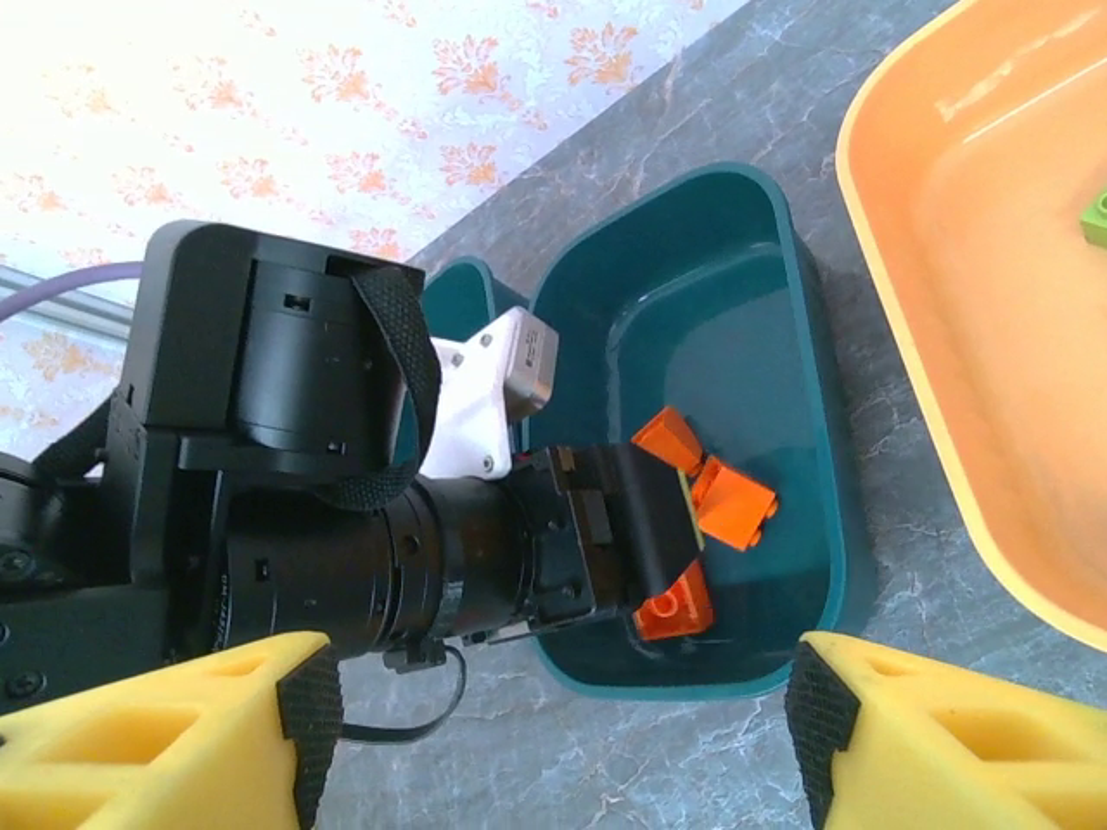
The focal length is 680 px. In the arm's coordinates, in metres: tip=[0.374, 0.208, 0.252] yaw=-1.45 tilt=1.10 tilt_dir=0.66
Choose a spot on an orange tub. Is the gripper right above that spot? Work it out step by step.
Orange tub: pixel (919, 258)
Where the gripper would land: (1014, 688)
Offset right in the picture ≈ 0.008 m (measured in the arm's xy plane; from this camera angle, the point appears left of the landing spot)
Offset up in the picture ≈ 0.174 m
Picture right, in the arm's axes = (cos(yaw), sin(yaw)) = (cos(-1.45), sin(-1.45)) = (0.121, -0.993)
Picture up, in the arm's axes = (-sin(yaw), cos(yaw)) = (0.993, 0.121)
Move = offset right × picture right + offset up × picture up = 0.008 × (0.121, -0.993) + 0.174 × (0.993, 0.121) = (0.174, 0.013) m
New position = tip + move = (0.374, 0.208) + (0.174, 0.013) = (0.548, 0.221) m
Distance to move = √(0.174² + 0.013²) = 0.174 m
Lined up (within 0.02 m)? 0.174 ≥ 0.02, so no
